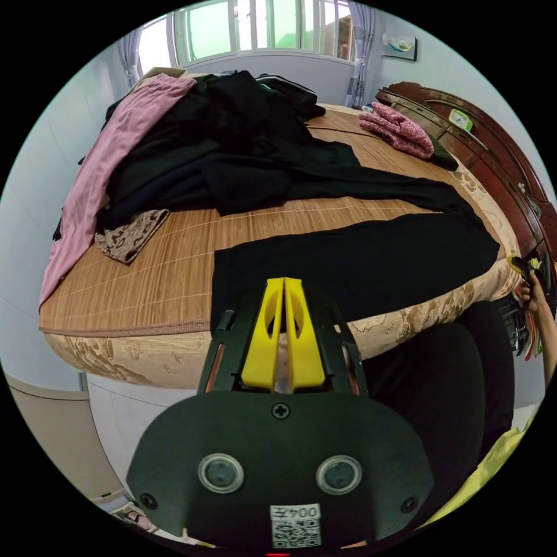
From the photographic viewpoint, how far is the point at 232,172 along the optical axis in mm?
376

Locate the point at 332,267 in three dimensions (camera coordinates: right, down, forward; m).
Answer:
(0.103, -0.034, 0.318)

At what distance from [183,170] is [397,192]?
0.691m

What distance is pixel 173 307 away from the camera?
281mm

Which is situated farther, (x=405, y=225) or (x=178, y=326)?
(x=405, y=225)

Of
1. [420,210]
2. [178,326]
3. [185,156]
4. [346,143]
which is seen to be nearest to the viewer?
[178,326]

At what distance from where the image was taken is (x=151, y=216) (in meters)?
0.384

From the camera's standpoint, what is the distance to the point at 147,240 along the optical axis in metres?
0.360

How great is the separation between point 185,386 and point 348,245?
0.501 meters

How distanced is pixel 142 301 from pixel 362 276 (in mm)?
479

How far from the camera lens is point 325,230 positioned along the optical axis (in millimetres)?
369

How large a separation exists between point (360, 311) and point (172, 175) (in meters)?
0.585

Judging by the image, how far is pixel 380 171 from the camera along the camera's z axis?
0.471 metres

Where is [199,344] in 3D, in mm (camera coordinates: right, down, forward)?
(-147, 109, 263)

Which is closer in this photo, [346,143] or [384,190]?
[384,190]

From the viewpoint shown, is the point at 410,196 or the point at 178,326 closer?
the point at 178,326

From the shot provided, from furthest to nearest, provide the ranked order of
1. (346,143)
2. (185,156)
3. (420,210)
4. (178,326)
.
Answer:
1. (346,143)
2. (420,210)
3. (185,156)
4. (178,326)

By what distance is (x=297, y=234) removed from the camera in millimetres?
355

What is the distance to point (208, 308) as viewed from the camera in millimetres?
283

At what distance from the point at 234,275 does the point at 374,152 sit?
0.951 meters

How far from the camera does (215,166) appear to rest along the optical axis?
370 mm

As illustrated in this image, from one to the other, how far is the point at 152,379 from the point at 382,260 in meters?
0.636

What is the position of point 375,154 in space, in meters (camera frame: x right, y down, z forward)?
(0.490, -0.676, 0.602)
